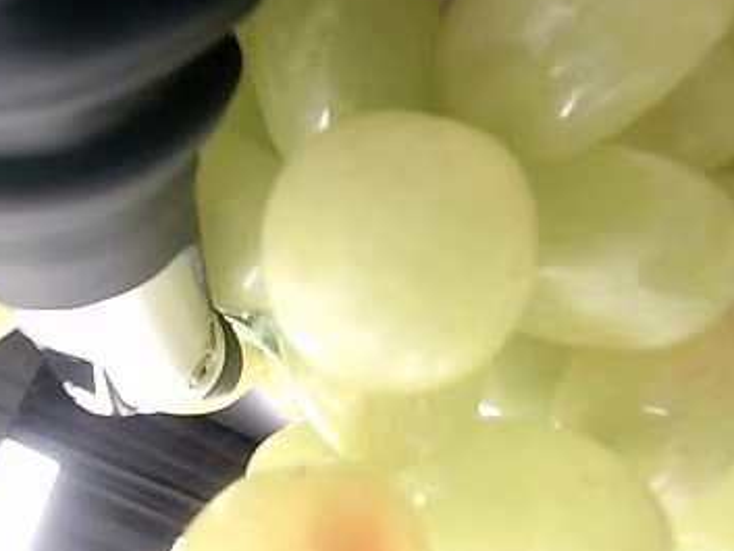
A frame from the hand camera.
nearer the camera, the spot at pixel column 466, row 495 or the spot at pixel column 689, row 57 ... The spot at pixel column 689, row 57
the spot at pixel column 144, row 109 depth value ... 0.087 m
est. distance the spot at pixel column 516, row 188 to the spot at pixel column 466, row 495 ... 0.049 m
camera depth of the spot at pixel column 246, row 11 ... 0.081 m
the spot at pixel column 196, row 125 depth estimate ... 0.093 m
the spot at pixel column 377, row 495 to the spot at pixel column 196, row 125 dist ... 0.061 m
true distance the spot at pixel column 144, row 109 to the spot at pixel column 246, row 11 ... 0.019 m
